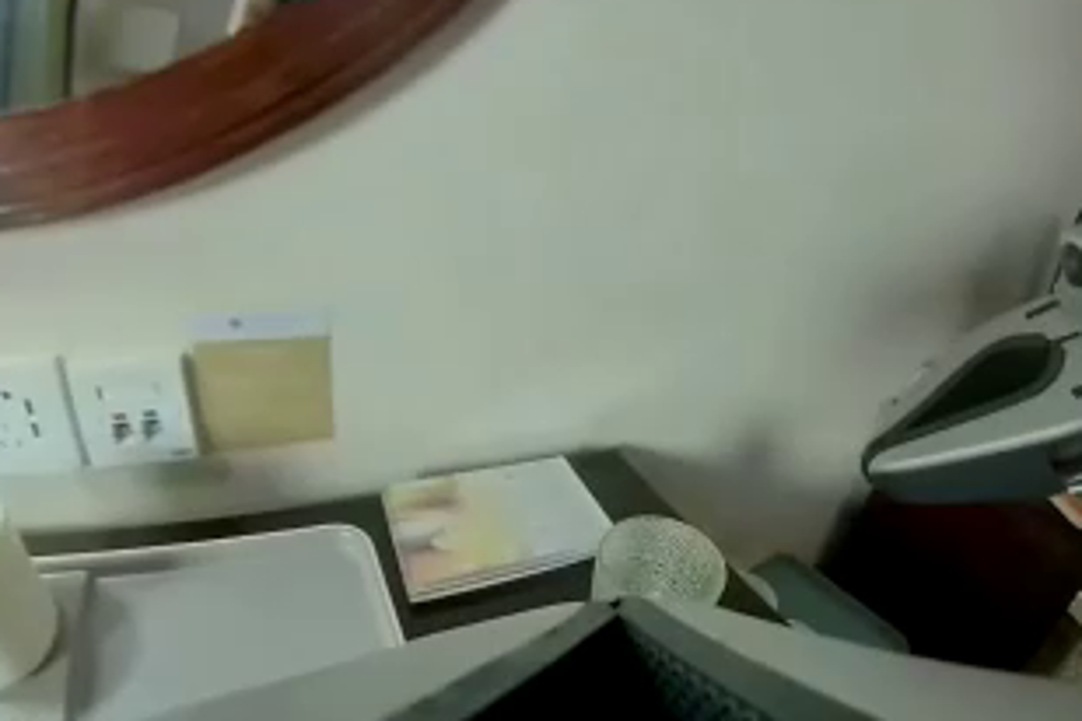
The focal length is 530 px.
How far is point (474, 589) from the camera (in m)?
0.357
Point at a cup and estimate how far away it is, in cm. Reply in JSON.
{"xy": [653, 565], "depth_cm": 33.3}
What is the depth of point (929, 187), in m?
0.759
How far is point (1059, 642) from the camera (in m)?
0.954
